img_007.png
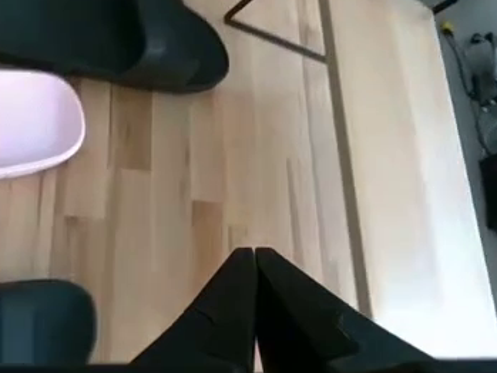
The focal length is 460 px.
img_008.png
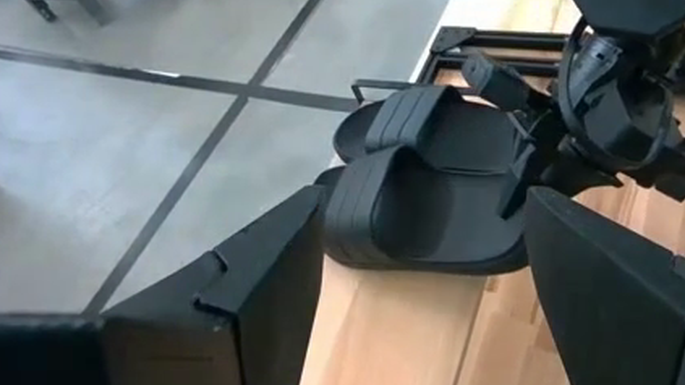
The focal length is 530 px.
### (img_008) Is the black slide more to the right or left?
Right

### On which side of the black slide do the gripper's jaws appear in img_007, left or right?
Right

